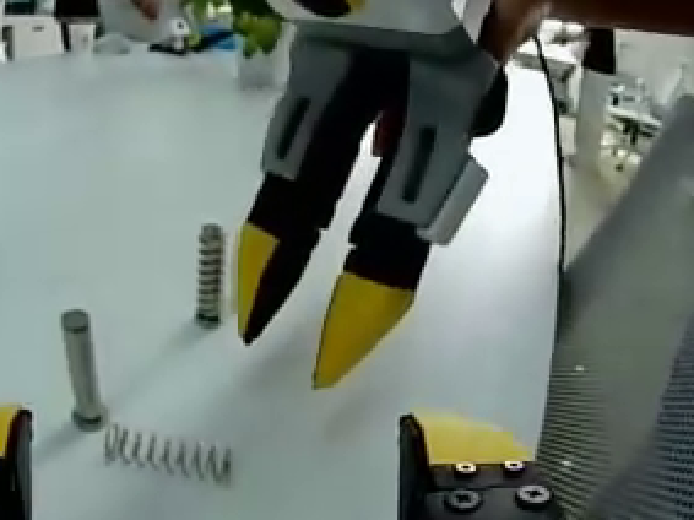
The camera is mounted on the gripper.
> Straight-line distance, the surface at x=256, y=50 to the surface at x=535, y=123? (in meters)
0.533 m
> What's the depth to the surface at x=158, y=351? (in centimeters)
25.4 cm
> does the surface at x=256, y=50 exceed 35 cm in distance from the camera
Yes
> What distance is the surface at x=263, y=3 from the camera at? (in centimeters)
79.5 cm
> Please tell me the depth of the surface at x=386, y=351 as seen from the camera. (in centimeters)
28.6 cm
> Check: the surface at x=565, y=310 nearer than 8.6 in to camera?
No
